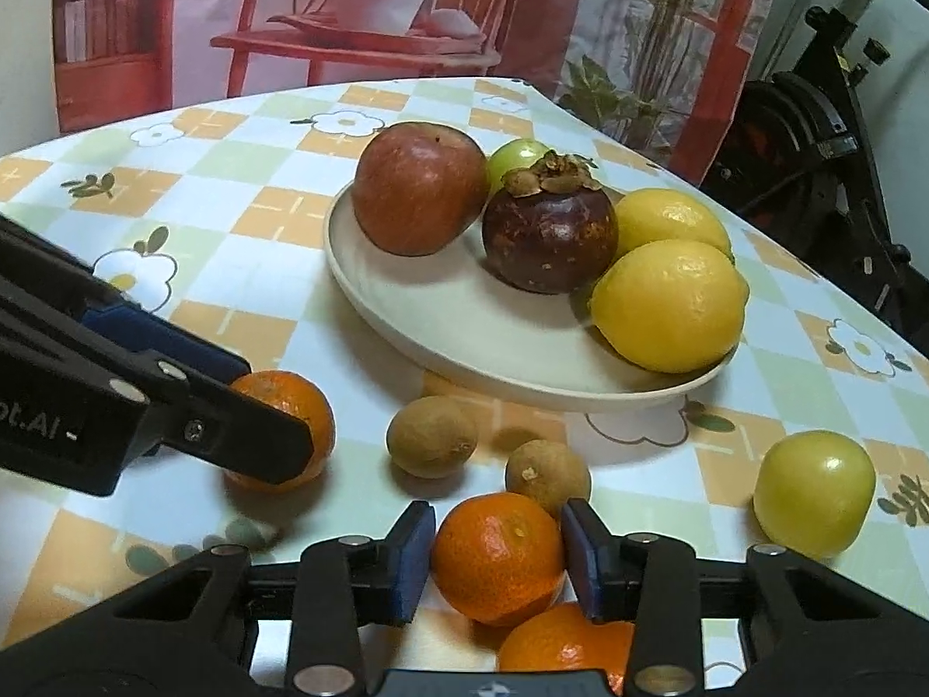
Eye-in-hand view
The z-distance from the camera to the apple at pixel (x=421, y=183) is 9.1in.
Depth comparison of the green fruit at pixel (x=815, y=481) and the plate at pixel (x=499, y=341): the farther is the plate.
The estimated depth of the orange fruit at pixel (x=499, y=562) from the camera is 5.0in.
